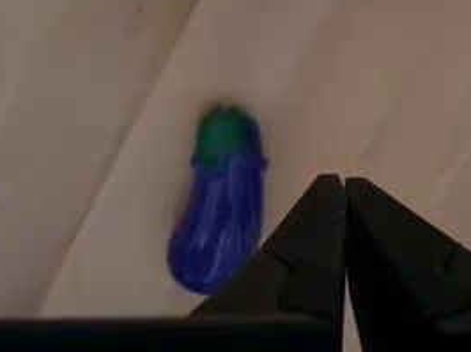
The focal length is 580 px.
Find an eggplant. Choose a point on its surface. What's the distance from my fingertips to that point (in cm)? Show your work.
Where the fingertips would meet: at (345, 211), depth ≈ 11.0 cm
Eggplant: at (220, 216), depth ≈ 22.2 cm
Forward = object depth - fingertip depth = 22.2 - 11.0 = 11.2 cm
Right of the fingertips ≈ -3.8 cm
Down from the fingertips ≈ 2.2 cm
Straight-line distance = sqrt(forward^2 + right^2 + down^2) = sqrt(11.2^2 + (-3.8)^2 + 2.2^2) = 12.0 cm
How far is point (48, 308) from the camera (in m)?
0.251
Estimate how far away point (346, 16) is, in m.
0.230
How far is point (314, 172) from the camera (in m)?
0.249
